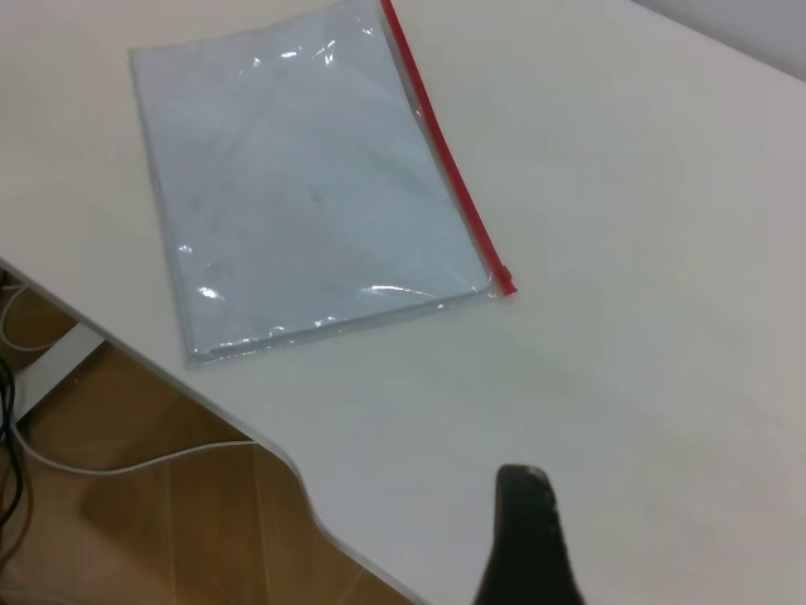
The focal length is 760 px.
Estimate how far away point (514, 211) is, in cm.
60.6
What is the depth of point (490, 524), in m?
0.474
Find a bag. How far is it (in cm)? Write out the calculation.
Pixel: (301, 188)
Opposite edges: (158, 207), (445, 143)
Apparent size = √((445 − 158)² + (207 − 143)²) = 294 px
Actual size ≈ 23.5 cm
Distance from the camera = focal length × actual size / apparent size = 760 × 23.5 / 294 = 60.7 cm
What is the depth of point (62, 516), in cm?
125.3
